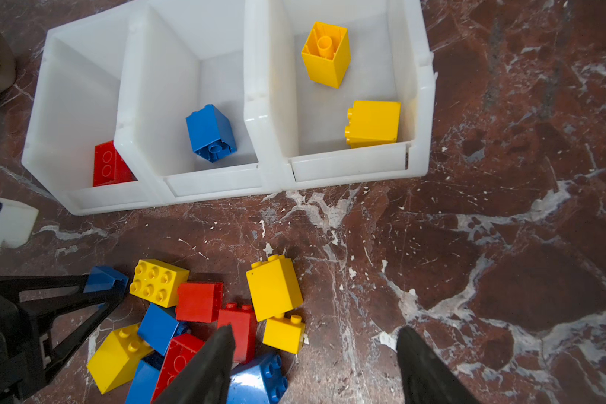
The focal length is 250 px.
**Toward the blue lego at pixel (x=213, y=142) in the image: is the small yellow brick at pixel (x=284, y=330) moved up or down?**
up

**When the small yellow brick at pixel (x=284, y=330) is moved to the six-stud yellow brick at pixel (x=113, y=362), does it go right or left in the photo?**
left

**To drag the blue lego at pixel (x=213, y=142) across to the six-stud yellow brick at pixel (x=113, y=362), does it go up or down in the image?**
down

